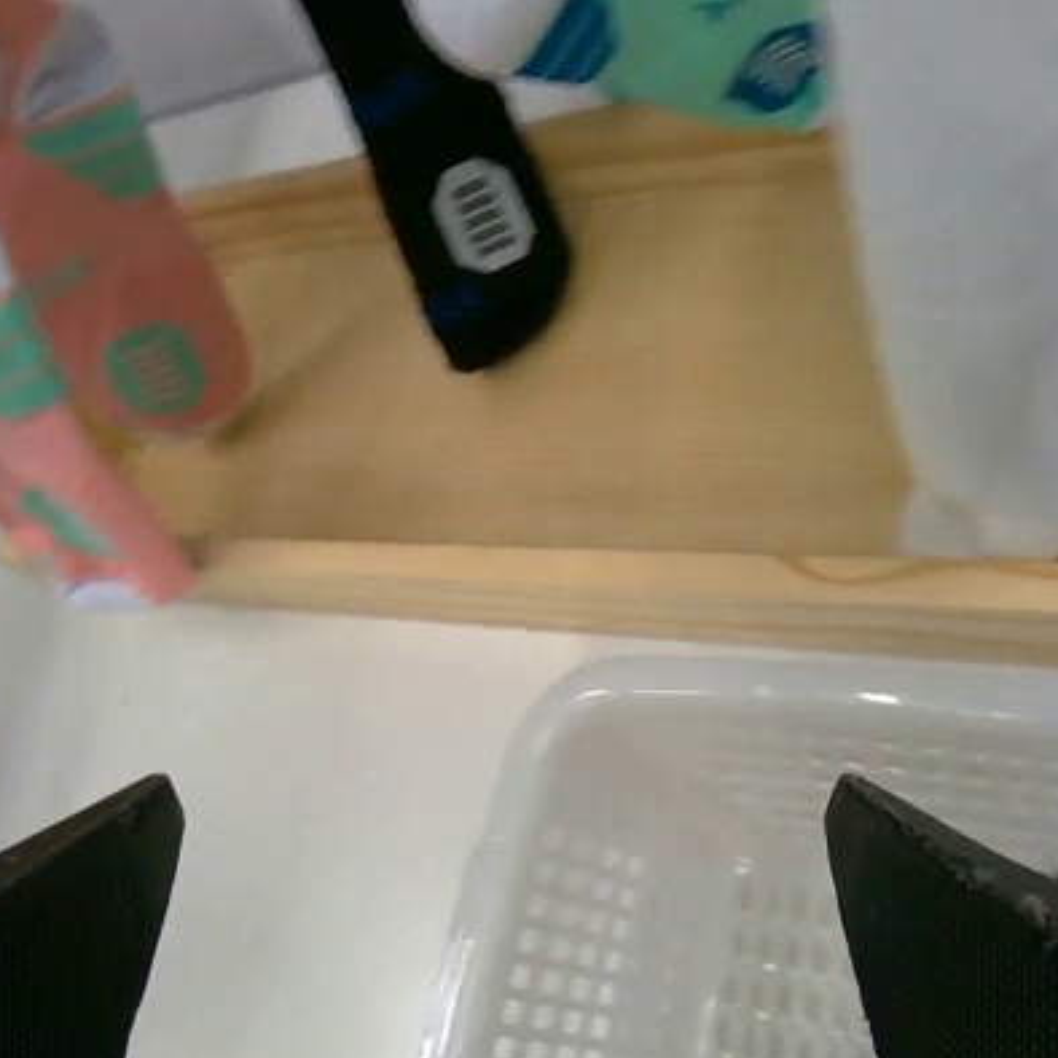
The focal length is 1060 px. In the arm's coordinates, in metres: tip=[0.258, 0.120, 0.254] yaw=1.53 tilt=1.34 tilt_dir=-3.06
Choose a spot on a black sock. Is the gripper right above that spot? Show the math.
Black sock: at (457, 178)
Going straight down, the gripper lands at: (840, 990)
Offset right in the image ≈ -0.108 m
Offset up in the image ≈ 0.339 m
Image right, in the arm's axes = (cos(yaw), sin(yaw)) = (cos(1.53), sin(1.53)) = (0.041, 0.999)
Image up, in the arm's axes = (-sin(yaw), cos(yaw)) = (-0.999, 0.041)
Move = offset right · image right + offset up · image up = -0.108 · (0.041, 0.999) + 0.339 · (-0.999, 0.041) = (-0.343, -0.094) m
Target = tip + move = (0.258, 0.120) + (-0.343, -0.094) = (-0.085, 0.026) m
Distance to move = √((-0.343)² + (-0.094)²) = 0.356 m
Lined up (within 0.02 m)? 0.356 ≥ 0.02, so no
